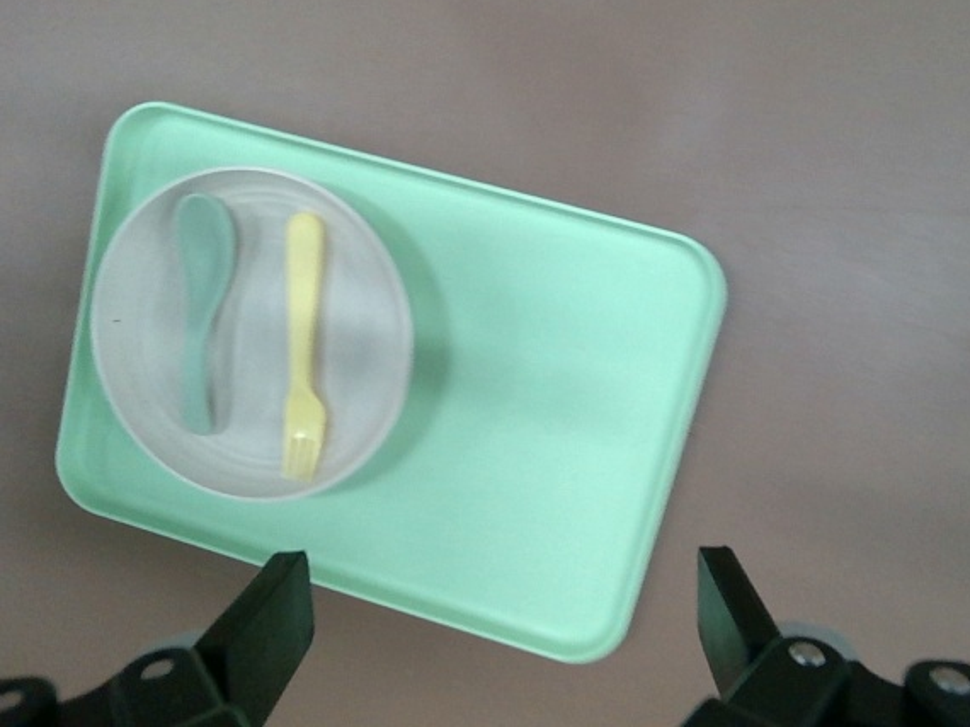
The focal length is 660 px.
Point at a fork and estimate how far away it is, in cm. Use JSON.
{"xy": [303, 411], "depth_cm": 40.0}
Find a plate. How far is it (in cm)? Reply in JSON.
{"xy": [138, 302], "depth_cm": 39.8}
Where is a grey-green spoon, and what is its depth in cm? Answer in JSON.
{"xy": [201, 223], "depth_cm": 37.9}
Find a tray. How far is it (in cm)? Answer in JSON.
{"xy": [501, 518], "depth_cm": 40.1}
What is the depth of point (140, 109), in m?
0.39
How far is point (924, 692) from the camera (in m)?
0.09
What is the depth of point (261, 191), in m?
0.39
